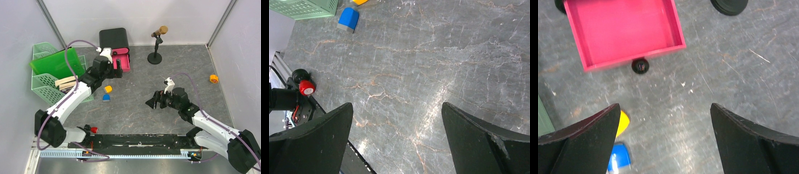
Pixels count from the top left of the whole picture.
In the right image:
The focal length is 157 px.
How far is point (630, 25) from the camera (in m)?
0.281
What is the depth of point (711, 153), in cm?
35.7
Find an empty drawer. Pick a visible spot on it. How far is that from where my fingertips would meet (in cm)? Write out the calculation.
Where the fingertips would meet: pixel (665, 107), depth: about 14.9 cm
Empty drawer: pixel (623, 29), depth: about 27.9 cm
Forward = object depth - fingertip depth = 27.9 - 14.9 = 13.0 cm
Right of the fingertips: about -7.6 cm
Down from the fingertips: about -12.3 cm
Total distance = sqrt(forward^2 + right^2 + down^2) = sqrt(13.0^2 + (-7.6)^2 + (-12.3)^2) = 19.4 cm
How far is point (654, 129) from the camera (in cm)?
33.8
